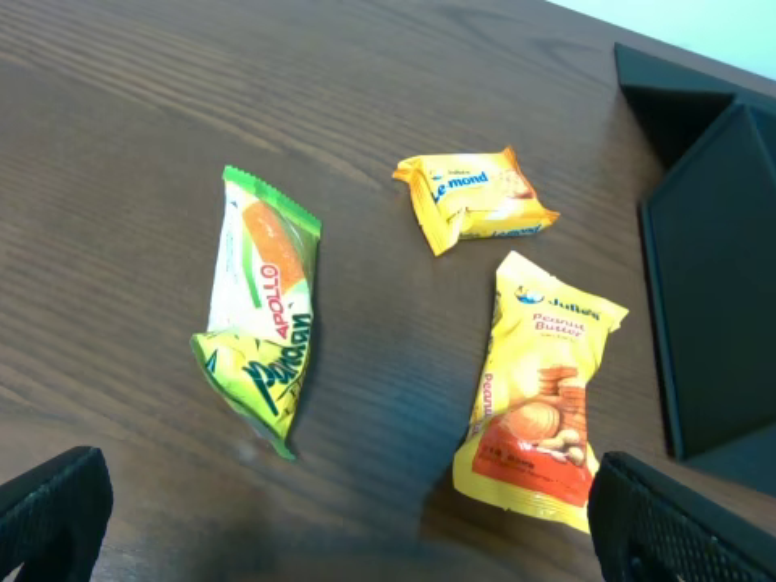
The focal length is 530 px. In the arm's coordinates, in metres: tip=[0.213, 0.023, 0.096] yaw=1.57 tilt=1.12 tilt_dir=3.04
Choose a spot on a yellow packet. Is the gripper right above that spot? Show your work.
Yellow packet: at (524, 459)
Spot straight below the gripper: (278, 576)
Error right in the picture: about 0.088 m
Error up in the picture: about 0.038 m
Picture right, in the arm's axes = (cos(yaw), sin(yaw)) = (cos(1.57), sin(1.57)) = (0.001, 1.000)
Picture up, in the arm's axes = (-sin(yaw), cos(yaw)) = (-1.000, 0.001)
Move = error right * picture right + error up * picture up = 0.088 * (0.001, 1.000) + 0.038 * (-1.000, 0.001) = (-0.038, 0.088) m
Goal = tip + move = (0.213, 0.023) + (-0.038, 0.088) = (0.175, 0.111) m
Length of the move = sqrt((-0.038)^2 + 0.088^2) = 0.096 m
Lined up (within 0.02 m)? 0.096 >= 0.02, so no
